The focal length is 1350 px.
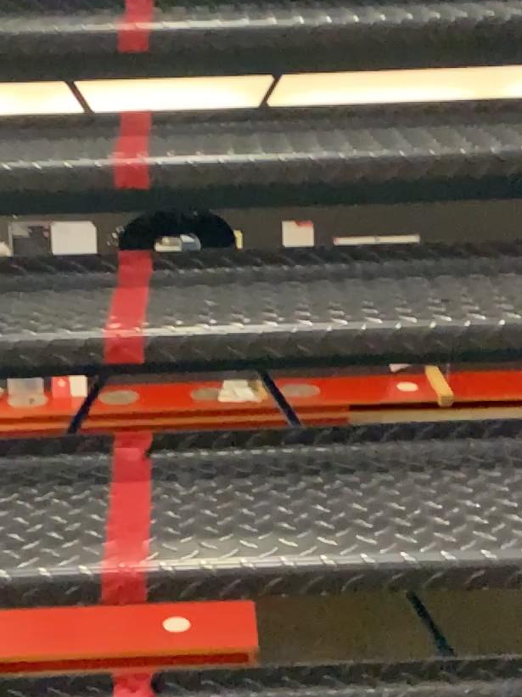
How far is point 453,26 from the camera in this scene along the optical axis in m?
2.29

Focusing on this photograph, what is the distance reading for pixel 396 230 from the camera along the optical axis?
2.03m

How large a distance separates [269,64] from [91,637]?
1.13 meters

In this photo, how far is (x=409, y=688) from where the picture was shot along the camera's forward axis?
1503 millimetres

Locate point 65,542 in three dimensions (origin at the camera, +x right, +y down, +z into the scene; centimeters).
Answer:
(-22, 22, 151)

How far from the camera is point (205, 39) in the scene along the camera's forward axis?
91.5 inches

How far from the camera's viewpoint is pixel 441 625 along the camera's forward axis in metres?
1.50

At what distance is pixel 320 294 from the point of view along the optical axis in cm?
180

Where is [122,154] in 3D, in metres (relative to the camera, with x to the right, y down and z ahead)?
(-0.22, -0.30, 2.09)

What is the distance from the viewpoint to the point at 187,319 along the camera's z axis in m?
1.73

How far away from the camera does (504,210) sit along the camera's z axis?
2057mm

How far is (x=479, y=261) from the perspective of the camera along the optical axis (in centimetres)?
191

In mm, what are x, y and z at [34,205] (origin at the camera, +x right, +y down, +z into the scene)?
(-341, -215, 2011)
